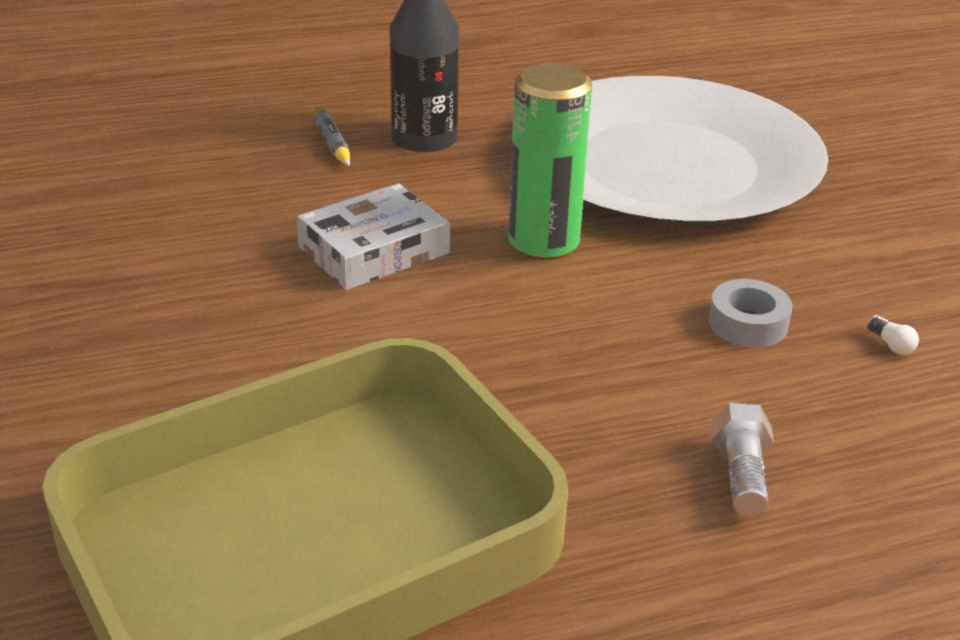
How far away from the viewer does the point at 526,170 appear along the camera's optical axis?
0.881 metres

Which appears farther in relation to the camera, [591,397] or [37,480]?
[591,397]

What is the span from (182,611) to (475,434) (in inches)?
7.90

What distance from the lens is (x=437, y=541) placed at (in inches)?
26.95

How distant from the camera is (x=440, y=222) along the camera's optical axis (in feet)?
2.980

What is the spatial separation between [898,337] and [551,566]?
30.5 cm

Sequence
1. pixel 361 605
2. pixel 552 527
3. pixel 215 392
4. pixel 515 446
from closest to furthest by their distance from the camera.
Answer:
pixel 361 605 < pixel 552 527 < pixel 515 446 < pixel 215 392

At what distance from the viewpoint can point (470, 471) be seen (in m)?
0.730

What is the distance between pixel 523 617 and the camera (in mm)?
646

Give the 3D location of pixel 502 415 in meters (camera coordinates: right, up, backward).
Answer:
(0.013, -0.054, -0.715)

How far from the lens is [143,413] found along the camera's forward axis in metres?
0.771

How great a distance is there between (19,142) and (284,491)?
0.497 meters

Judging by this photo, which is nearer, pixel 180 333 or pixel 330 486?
pixel 330 486

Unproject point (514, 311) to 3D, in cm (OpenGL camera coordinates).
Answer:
(2.4, 0.6, -86.8)

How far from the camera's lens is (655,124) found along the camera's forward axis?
109.4cm

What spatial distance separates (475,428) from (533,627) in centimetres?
14.3

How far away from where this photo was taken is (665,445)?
2.486 ft

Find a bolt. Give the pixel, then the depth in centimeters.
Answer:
[744, 454], 71.5 centimeters
